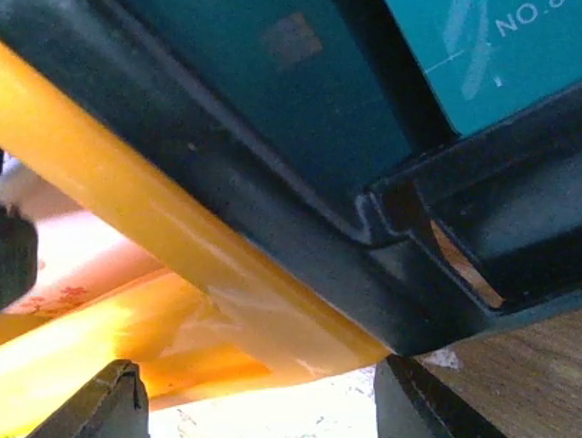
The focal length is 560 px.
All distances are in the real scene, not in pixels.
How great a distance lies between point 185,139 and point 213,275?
1.9 cm

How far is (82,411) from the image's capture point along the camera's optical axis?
0.239ft

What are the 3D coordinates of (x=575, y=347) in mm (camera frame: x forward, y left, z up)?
(91, -45, -20)

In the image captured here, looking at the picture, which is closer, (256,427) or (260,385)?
(260,385)

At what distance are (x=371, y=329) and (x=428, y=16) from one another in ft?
0.153

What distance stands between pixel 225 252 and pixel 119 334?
0.131 ft

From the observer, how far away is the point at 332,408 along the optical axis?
11.6 cm

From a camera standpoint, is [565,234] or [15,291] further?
[15,291]

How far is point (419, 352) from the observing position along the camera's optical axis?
0.071m

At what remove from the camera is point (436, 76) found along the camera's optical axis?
0.084m

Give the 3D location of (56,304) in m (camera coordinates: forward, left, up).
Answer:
(0.127, 0.054, -0.020)

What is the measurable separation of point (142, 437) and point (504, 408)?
0.062m

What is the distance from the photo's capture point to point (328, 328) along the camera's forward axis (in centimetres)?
6.8

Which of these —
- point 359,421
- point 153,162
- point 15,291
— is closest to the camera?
point 153,162

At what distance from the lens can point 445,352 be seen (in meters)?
0.102

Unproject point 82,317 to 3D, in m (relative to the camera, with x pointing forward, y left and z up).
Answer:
(0.086, 0.033, -0.015)

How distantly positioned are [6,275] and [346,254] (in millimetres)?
49

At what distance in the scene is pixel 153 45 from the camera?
0.042m

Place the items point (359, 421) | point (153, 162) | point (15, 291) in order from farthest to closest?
point (359, 421) → point (15, 291) → point (153, 162)

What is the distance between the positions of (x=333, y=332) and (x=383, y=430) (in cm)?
3.8

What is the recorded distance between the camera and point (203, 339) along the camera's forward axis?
0.281ft

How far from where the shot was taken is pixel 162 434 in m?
0.142

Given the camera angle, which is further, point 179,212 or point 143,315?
point 143,315
